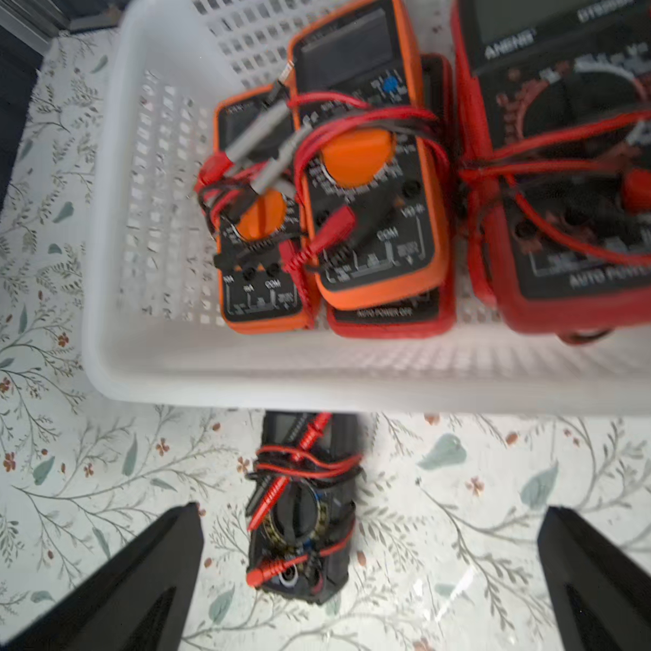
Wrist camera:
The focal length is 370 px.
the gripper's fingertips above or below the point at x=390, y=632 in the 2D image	above
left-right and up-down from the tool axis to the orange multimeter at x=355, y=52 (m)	0.014 to the left, 0.124 up
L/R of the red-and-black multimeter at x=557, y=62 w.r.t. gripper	right
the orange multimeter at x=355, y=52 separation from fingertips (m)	0.233
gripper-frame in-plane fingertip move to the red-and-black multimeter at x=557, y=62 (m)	0.084 to the right, 0.112 up
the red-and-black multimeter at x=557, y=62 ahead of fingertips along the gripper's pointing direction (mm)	140
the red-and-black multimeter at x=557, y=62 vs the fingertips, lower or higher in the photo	higher
